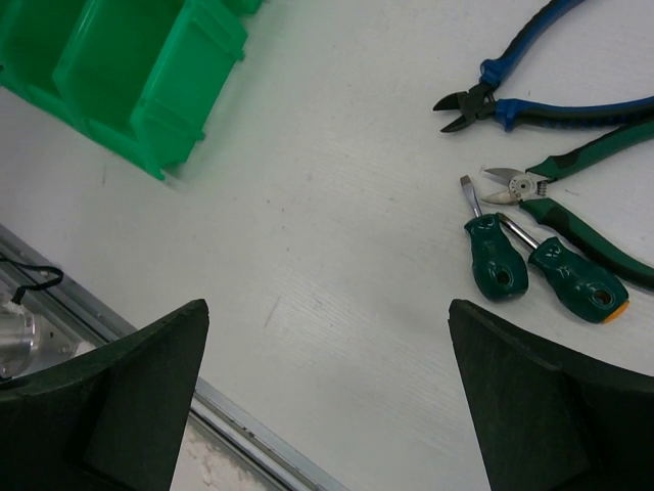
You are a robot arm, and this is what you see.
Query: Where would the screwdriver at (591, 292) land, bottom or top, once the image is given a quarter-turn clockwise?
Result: Bottom.
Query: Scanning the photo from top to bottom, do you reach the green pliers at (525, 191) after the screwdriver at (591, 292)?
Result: No.
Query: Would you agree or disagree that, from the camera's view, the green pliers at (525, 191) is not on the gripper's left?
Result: Agree.
